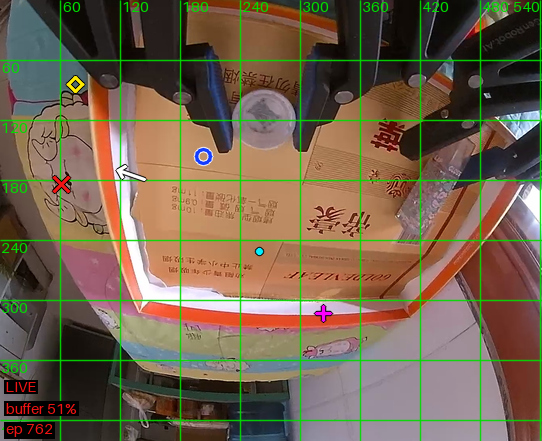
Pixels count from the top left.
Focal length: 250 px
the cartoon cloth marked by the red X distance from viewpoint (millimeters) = 133
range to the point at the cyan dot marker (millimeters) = 184
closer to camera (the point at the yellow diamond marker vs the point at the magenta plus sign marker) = point at the yellow diamond marker
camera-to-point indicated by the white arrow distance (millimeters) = 119
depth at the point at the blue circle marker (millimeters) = 131
